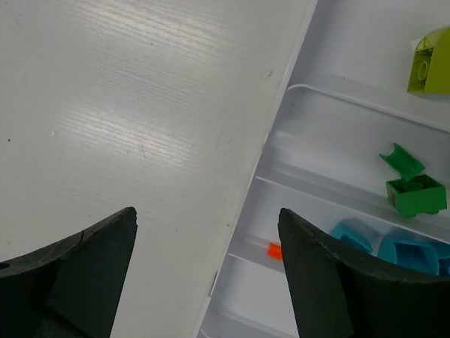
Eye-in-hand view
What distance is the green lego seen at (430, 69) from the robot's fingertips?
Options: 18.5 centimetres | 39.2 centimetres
18.5 centimetres
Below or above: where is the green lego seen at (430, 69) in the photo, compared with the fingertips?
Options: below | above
above
